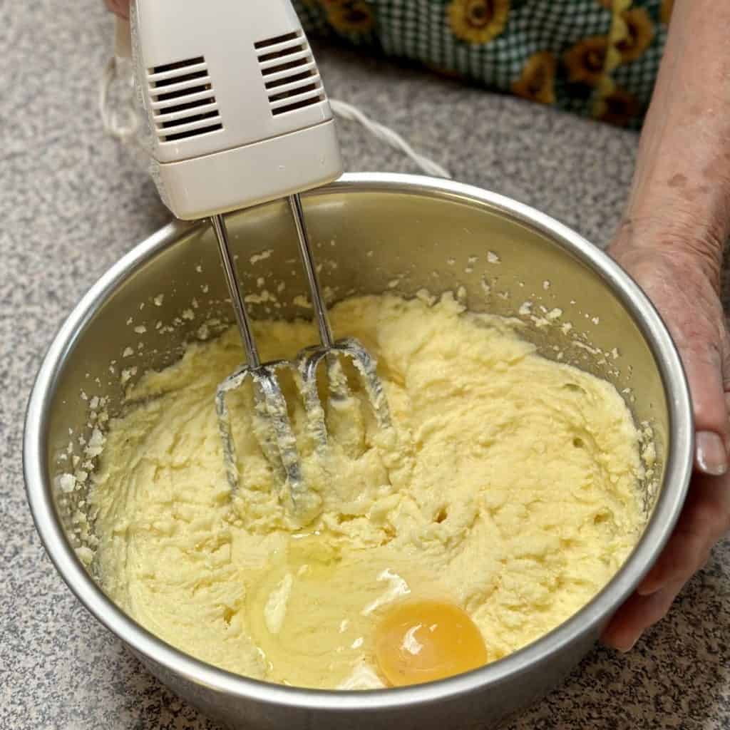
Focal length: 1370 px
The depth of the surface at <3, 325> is 26.7 inches.
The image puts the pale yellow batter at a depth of 23.2 inches.
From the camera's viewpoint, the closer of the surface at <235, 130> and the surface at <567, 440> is the surface at <235, 130>.
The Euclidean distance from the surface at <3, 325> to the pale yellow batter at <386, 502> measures 8.7 inches.
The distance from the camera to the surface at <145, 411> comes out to 23.6 inches.
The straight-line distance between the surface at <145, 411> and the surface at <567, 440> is 7.2 inches.
